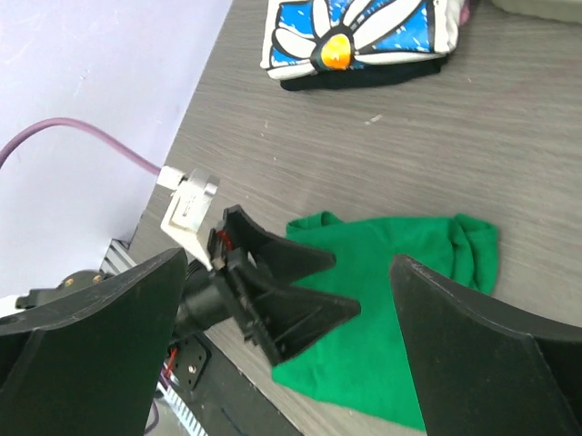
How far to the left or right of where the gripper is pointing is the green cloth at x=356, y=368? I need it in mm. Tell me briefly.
Laterally, the green cloth at x=356, y=368 lies away from the gripper tips by 65 mm right.
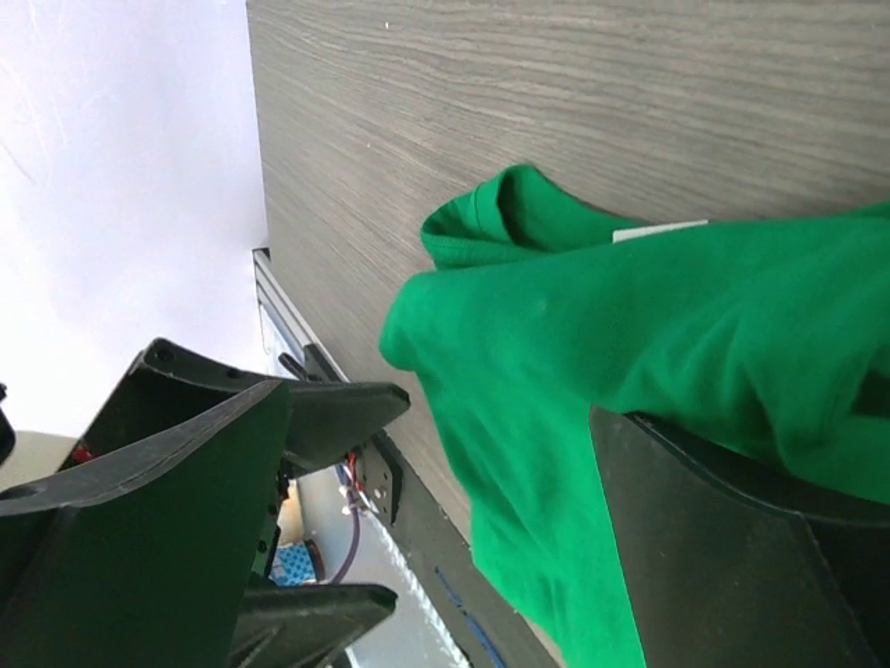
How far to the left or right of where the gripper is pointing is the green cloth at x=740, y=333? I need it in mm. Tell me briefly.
Laterally, the green cloth at x=740, y=333 lies away from the gripper tips by 59 mm right.
